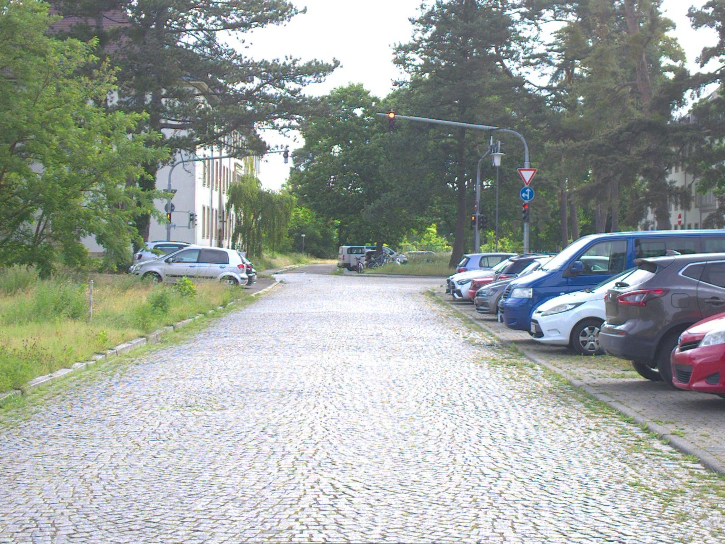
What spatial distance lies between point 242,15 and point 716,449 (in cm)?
5797

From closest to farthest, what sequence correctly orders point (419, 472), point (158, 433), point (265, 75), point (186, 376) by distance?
point (419, 472)
point (158, 433)
point (186, 376)
point (265, 75)

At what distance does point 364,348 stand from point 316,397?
8.23 meters

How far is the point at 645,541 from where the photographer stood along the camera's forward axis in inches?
339

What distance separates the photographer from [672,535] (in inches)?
354

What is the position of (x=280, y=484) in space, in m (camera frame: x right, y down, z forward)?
(-0.54, 1.39, 10.20)

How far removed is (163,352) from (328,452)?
12.8 metres

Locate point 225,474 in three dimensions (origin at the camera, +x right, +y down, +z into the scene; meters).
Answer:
(-0.94, 1.38, 10.62)

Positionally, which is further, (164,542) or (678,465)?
(678,465)

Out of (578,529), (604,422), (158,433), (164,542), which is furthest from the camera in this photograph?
(604,422)

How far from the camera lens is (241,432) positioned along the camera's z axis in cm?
1316

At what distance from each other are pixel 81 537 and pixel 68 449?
157 inches

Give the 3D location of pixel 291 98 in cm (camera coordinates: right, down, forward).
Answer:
(-334, -812, 7309)

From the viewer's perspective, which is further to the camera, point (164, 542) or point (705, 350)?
point (705, 350)

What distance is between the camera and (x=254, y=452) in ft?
38.7

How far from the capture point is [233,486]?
10.2m

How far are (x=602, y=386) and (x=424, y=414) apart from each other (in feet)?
16.3

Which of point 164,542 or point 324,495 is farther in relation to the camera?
point 324,495

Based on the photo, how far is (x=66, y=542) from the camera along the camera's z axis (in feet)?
26.9

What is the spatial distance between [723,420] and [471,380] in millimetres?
4297

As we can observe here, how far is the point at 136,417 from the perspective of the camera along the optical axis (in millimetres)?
14284

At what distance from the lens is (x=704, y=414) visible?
15.9 meters

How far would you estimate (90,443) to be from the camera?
12.4m
